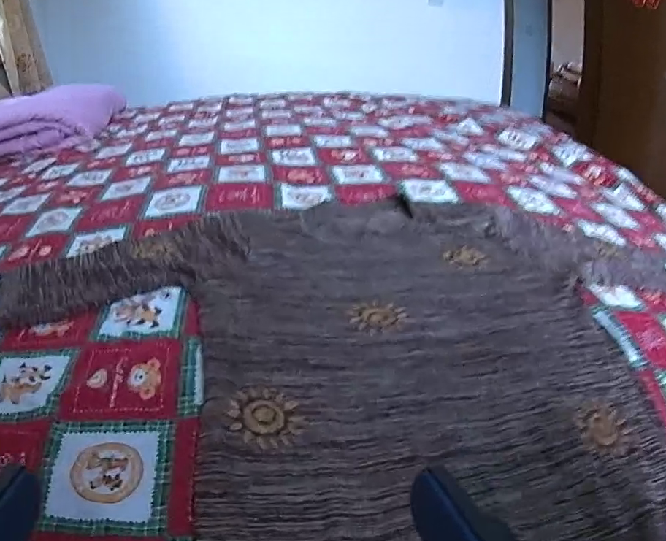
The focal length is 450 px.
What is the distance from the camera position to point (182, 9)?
6.127 feet

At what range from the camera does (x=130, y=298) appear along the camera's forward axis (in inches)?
16.02

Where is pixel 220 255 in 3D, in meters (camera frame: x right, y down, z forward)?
(-0.124, -0.018, 0.482)

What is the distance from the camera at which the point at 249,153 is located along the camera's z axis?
817mm

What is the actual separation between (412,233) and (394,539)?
0.382 metres

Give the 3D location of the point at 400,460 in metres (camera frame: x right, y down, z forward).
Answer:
(0.049, 0.121, 0.272)

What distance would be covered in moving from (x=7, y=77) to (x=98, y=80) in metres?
0.669

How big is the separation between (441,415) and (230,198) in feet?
1.434

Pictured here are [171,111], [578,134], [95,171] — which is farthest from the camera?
[578,134]

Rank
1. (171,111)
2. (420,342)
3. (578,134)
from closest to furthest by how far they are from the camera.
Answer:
(420,342) → (171,111) → (578,134)

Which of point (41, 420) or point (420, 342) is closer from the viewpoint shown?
point (41, 420)

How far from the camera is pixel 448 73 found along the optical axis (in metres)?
2.322

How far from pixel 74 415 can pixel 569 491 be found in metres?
0.365

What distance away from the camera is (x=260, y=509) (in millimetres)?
233

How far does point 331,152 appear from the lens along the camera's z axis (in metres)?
0.834

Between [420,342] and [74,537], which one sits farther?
[420,342]

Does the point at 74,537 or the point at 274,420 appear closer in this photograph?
the point at 74,537

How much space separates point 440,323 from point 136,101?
2.143m

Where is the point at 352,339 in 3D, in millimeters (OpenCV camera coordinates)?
(17, 58, 375)

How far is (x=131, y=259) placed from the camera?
47.6 cm

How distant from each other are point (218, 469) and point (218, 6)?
7.375ft

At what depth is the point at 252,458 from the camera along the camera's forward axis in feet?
0.859

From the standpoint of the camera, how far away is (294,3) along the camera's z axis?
6.512 feet
